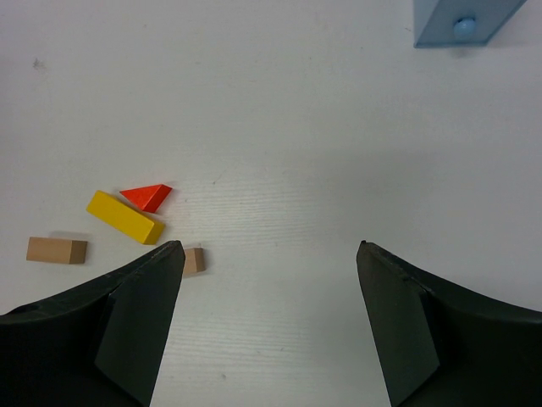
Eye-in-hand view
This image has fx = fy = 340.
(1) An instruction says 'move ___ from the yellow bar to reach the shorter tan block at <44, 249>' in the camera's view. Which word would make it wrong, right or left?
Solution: Right.
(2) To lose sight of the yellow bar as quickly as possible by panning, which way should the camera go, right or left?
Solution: Right.
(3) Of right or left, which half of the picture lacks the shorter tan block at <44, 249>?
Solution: Right.
